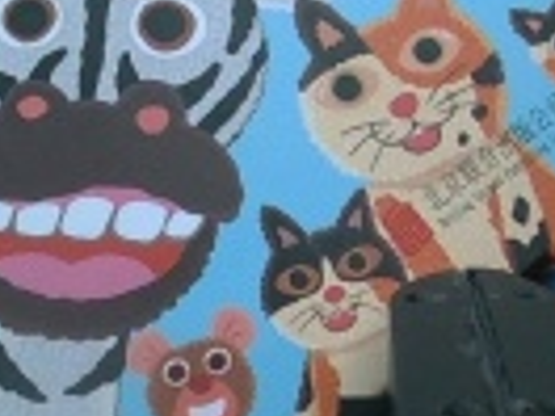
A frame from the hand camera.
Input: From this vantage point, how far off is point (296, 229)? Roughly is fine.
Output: Roughly 10 cm.
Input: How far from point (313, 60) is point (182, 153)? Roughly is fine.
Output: Roughly 2 cm.
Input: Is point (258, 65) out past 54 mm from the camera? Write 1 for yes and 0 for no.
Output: 1
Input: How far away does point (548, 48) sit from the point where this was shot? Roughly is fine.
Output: Roughly 11 cm.
